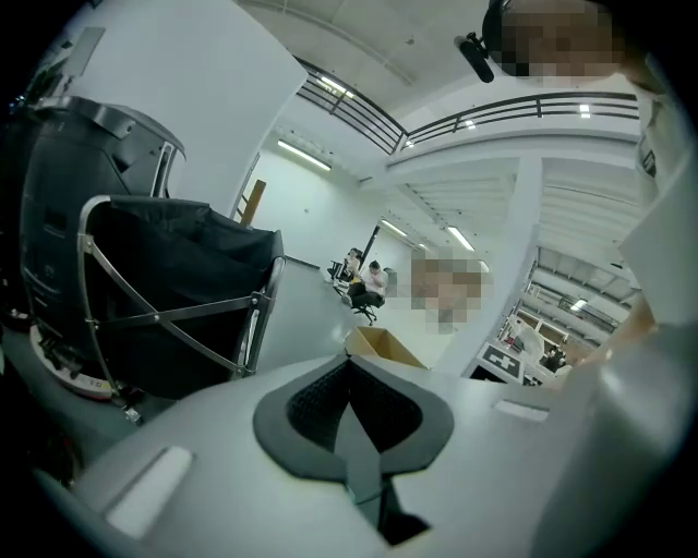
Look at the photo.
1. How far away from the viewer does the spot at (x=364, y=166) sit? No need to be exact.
approx. 2.8 m
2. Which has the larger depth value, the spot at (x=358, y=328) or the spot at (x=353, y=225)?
the spot at (x=353, y=225)
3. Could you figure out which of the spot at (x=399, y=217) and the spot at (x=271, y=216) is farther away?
the spot at (x=399, y=217)
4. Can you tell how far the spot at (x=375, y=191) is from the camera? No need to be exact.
approx. 4.1 m
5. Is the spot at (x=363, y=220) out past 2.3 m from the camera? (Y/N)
Y
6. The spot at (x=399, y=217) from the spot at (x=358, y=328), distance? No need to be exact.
approx. 4.3 m
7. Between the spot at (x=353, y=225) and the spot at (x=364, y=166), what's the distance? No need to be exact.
approx. 1.6 m
